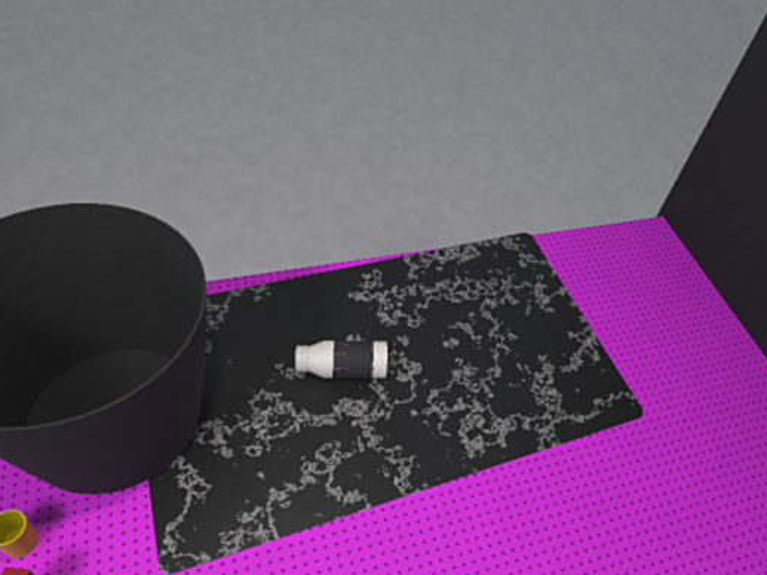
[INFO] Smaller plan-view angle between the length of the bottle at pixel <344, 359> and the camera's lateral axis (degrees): 1 degree
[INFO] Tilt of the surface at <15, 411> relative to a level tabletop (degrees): 79 degrees
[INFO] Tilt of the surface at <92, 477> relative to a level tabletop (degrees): 80 degrees
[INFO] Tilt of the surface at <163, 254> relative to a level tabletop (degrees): 82 degrees
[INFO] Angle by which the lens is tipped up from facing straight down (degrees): 40 degrees
